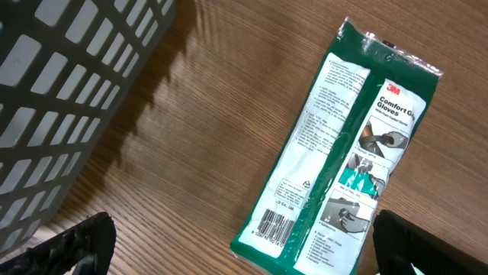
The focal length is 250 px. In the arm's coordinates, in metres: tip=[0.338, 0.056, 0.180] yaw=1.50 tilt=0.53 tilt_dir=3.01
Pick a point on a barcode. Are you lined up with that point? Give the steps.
Barcode: pixel (274, 224)
Spot straight below the gripper: (238, 179)
Error right in the image ≈ 0.040 m
Error up in the image ≈ -0.046 m
Image right, in the arm's axes = (cos(yaw), sin(yaw)) = (cos(1.50), sin(1.50)) = (0.071, 0.997)
Image up, in the arm's axes = (-sin(yaw), cos(yaw)) = (-0.997, 0.071)
Move = error right · image right + error up · image up = 0.040 · (0.071, 0.997) + (-0.046) · (-0.997, 0.071) = (0.049, 0.037) m
Goal = tip + move = (0.338, 0.056) + (0.049, 0.037) = (0.387, 0.093) m
Length of the move = √(0.049² + 0.037²) = 0.061 m
Lined up (within 0.02 m)? 0.061 ≥ 0.02, so no
